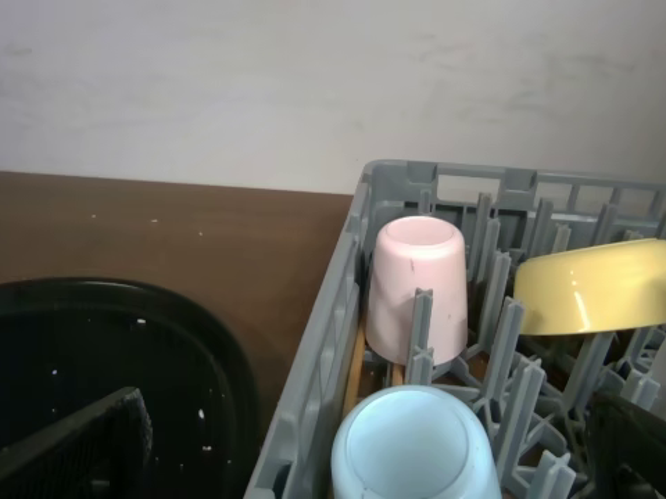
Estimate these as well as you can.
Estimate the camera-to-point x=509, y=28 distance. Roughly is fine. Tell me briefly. 20 in or so.
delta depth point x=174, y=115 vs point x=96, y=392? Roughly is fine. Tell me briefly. 12 in more distance.
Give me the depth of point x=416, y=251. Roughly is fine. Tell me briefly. Approximately 11 in.
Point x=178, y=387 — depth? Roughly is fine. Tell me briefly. Roughly 13 in.
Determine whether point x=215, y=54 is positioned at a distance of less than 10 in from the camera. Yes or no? No.
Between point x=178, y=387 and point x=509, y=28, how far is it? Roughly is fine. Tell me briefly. That's roughly 20 in.
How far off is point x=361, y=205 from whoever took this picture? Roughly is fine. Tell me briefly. Looks like 14 in.
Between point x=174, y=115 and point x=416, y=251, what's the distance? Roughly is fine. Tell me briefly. I get 19 in.
